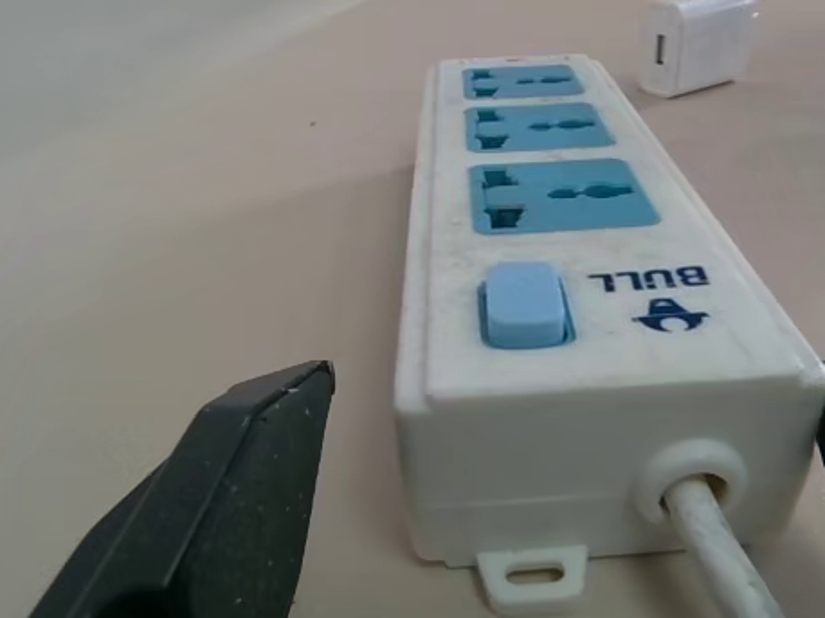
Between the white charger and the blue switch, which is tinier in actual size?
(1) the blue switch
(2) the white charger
1
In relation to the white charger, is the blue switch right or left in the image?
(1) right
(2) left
2
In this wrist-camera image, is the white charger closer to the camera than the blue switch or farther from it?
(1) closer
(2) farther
2
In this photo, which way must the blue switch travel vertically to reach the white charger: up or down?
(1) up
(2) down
1
